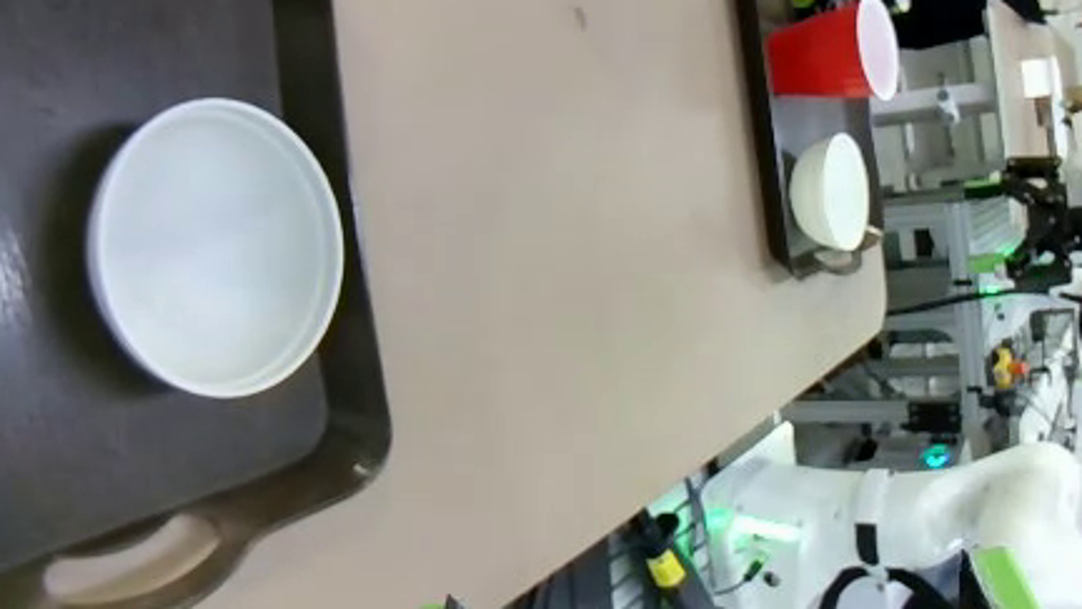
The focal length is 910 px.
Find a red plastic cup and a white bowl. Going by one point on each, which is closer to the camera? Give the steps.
Red plastic cup: at (837, 51), depth ≈ 80.2 cm
White bowl: at (214, 251), depth ≈ 36.1 cm
Depths: 36.1 < 80.2
Answer: white bowl
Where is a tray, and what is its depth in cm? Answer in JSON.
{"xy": [31, 452], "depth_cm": 29.0}
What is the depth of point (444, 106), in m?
0.51
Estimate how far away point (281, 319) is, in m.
0.38
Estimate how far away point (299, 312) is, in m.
0.38
